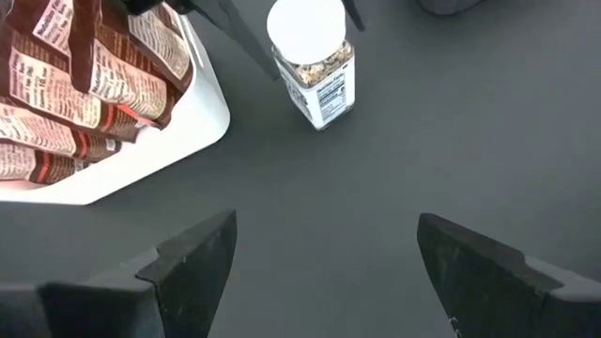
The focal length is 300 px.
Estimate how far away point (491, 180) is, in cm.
23.2
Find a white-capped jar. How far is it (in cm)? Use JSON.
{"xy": [314, 52], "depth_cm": 16.7}
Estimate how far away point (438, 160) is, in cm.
24.3
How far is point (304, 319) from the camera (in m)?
0.229
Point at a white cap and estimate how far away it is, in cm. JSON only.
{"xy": [305, 22], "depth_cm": 16.7}
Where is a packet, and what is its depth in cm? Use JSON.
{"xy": [38, 167], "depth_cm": 23.8}
